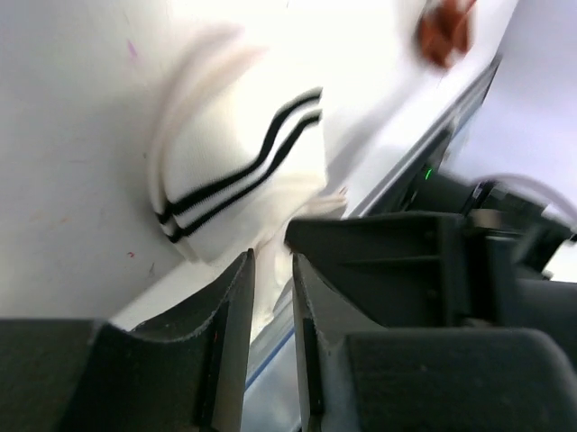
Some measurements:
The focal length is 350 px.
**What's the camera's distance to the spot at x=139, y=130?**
0.100 m.

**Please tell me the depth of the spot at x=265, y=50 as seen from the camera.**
0.125 m.

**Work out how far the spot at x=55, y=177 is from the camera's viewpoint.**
0.088 m.

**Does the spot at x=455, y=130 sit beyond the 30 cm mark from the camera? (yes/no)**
Yes.

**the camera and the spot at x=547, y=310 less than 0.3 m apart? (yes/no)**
Yes.

